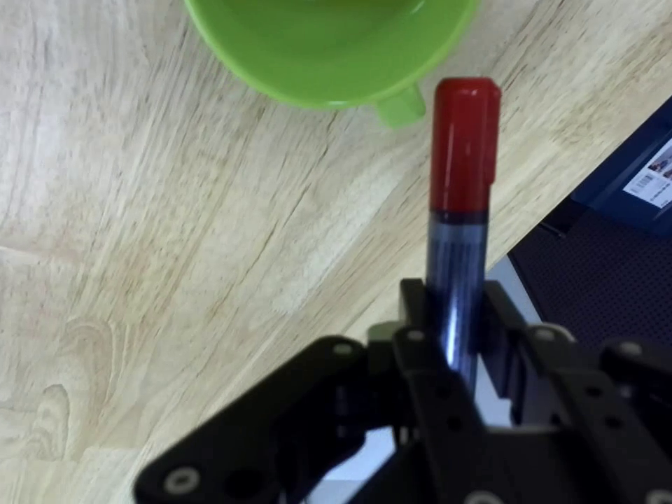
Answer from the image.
Input: So how far away from us is the spot at (53, 133) in this picture in cm? No need to be exact.
Output: 26
Input: For the log: distance between the spot at (53, 133) and the spot at (54, 165) in cm? No need to be exact.
Output: 2
Input: Which is nearest the camera out of the spot at (19, 387) and the spot at (54, 165)?
Output: spot at (54, 165)
Input: In this picture, how far from the camera is the red marker at (465, 148) in cm? No need to be exact.
Output: 14
Input: Determine whether the spot at (112, 66) is located at a distance greater than 10 centimeters from the camera. True or false?
Output: True.
